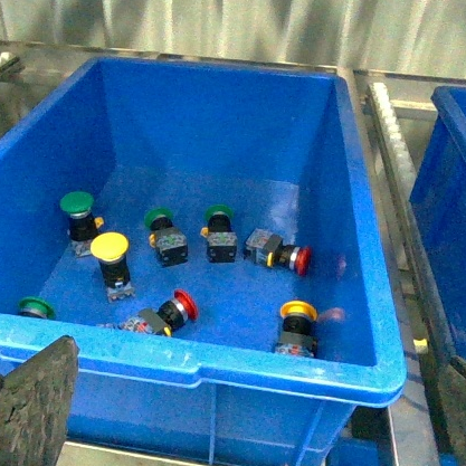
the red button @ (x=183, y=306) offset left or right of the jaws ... Left by 4 cm.
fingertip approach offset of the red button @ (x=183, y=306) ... 30 cm.
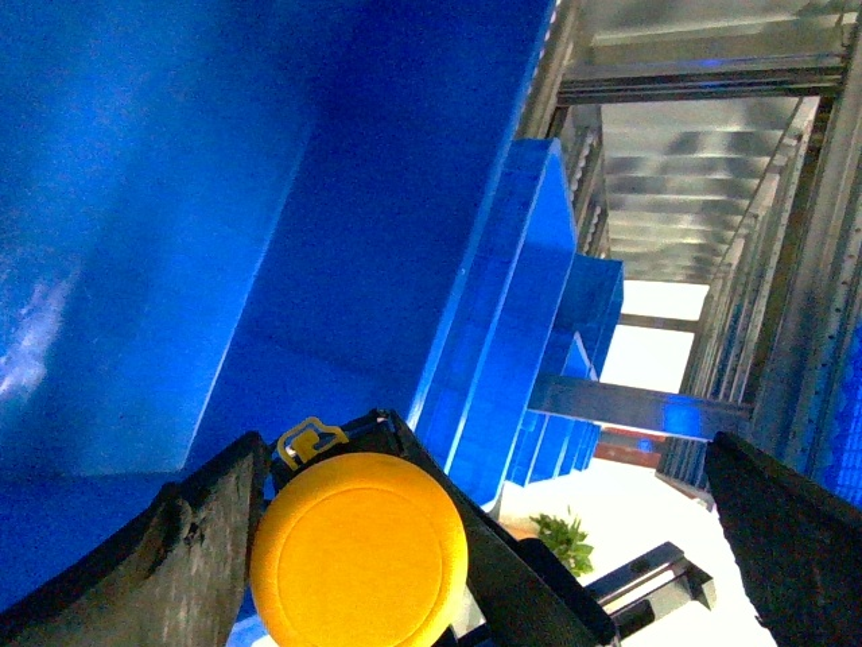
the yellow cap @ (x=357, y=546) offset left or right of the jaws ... Left by 2 cm.
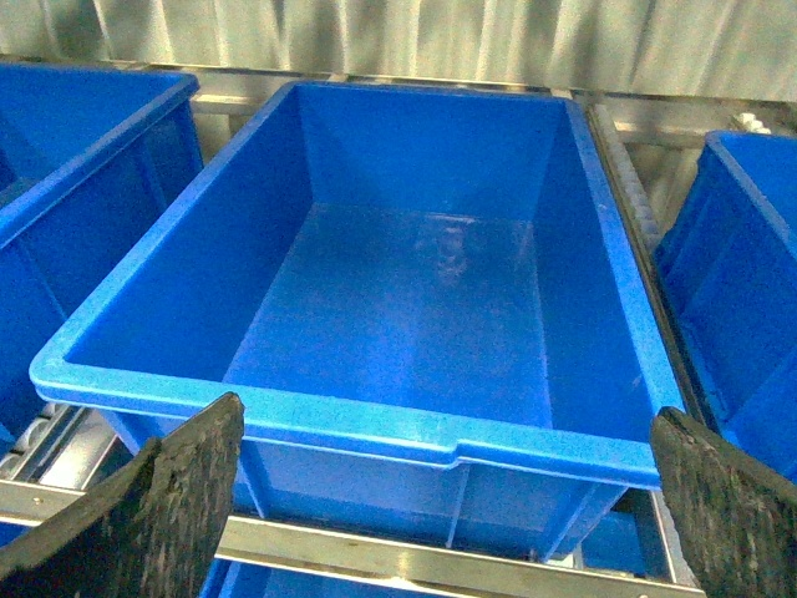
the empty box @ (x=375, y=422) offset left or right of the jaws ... Left by 2 cm.
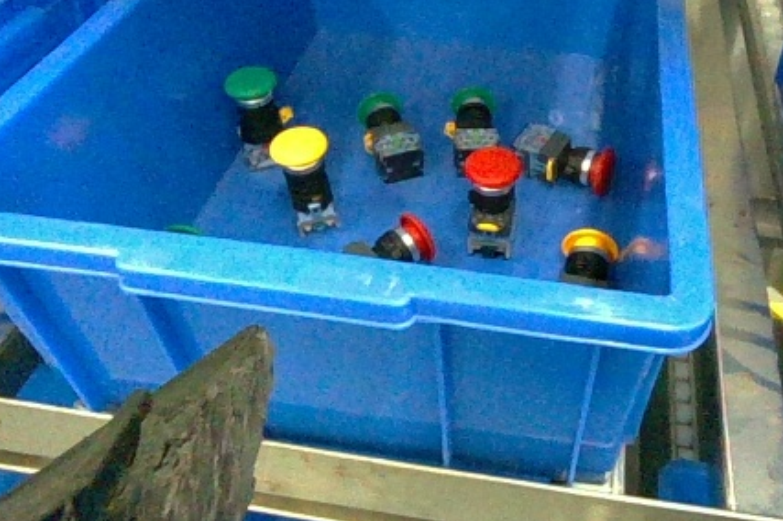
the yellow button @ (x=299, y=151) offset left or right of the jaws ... Left by 15 cm.
